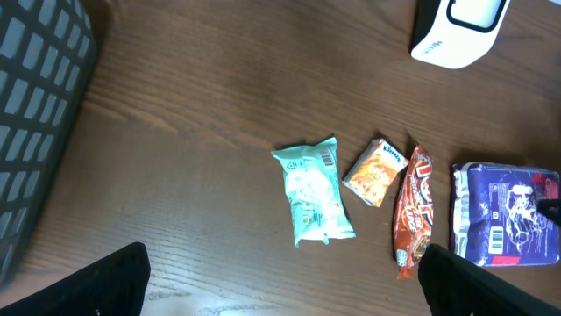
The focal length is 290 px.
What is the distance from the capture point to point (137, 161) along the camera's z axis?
33.5cm

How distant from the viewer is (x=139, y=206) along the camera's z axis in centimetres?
33.3

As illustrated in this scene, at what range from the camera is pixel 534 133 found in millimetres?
435

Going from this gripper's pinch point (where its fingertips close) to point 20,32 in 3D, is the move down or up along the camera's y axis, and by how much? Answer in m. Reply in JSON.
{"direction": "up", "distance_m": 0.120}

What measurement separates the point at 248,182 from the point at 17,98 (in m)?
0.226

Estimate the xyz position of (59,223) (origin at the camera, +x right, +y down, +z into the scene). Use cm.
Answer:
(-25.2, 7.3, 31.7)

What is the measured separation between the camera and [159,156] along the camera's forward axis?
13.36 inches

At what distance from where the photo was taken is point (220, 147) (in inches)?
13.88

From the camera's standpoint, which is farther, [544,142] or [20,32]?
[544,142]

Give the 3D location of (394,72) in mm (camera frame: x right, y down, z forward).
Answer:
(156, -121, 399)

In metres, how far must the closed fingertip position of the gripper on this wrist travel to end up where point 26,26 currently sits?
0.244

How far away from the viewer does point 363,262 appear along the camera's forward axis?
378 mm

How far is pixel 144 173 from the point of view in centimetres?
33.5

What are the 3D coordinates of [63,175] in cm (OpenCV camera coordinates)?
(-25.0, 2.0, 32.0)

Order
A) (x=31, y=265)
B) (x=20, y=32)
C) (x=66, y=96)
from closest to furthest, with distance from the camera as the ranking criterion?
1. (x=20, y=32)
2. (x=66, y=96)
3. (x=31, y=265)

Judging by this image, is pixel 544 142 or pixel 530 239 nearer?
pixel 530 239

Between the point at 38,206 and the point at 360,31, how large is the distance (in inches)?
17.62

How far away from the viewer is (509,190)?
35.3 cm

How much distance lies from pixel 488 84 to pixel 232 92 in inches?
15.00

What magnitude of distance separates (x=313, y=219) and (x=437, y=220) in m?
0.190

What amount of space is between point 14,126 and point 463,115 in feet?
1.683

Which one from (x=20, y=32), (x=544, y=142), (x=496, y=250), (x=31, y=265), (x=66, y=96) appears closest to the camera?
(x=20, y=32)

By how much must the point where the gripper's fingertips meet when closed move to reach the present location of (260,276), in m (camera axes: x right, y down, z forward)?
(-0.027, 0.113, 0.258)

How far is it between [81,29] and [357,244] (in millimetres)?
394

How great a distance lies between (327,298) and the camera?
1.201ft

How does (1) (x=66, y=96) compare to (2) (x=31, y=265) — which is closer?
(1) (x=66, y=96)

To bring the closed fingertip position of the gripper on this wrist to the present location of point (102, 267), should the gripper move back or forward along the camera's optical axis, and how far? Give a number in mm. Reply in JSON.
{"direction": "back", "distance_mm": 19}
